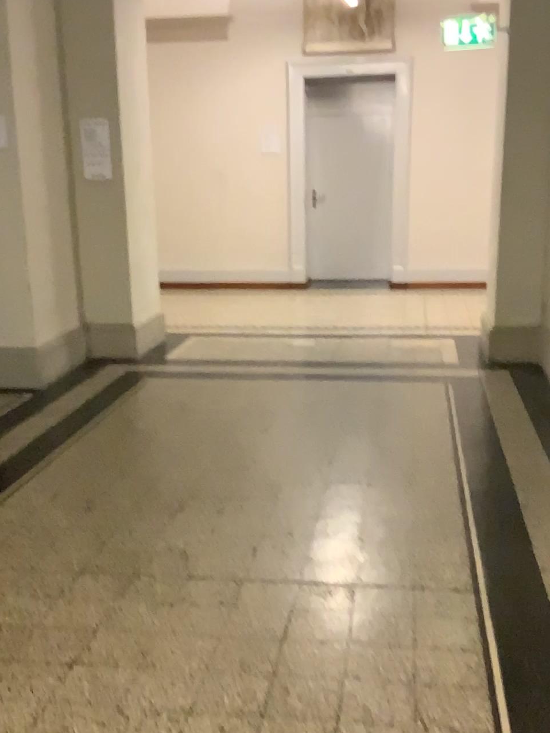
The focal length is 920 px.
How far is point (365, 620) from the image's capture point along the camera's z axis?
294 centimetres

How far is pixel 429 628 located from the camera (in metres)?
2.87

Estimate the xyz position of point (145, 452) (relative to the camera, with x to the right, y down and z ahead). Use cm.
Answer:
(-67, 45, 471)

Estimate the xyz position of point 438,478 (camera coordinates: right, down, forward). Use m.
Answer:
(0.75, 0.52, 4.24)

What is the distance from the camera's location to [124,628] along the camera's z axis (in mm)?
2900

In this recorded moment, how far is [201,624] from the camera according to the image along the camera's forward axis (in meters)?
2.92

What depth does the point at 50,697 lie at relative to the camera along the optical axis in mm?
2525

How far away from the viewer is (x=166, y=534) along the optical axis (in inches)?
144

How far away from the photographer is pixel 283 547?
3.52 metres

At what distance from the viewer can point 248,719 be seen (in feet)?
7.93

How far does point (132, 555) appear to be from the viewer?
3453 mm
